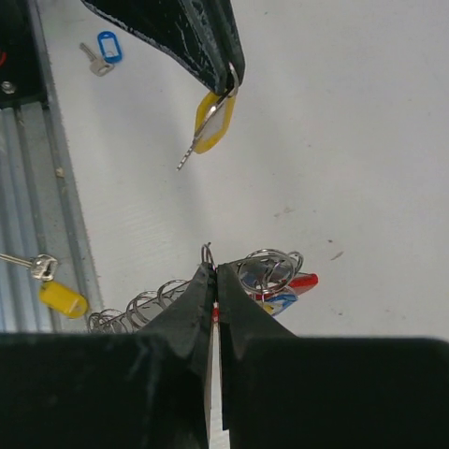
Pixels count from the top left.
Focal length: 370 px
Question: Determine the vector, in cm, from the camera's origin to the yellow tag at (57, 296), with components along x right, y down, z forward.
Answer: (-15.2, 6.5, 33.8)

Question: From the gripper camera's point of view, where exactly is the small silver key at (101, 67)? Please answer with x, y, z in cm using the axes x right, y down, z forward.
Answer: (-13.7, -18.4, 41.7)

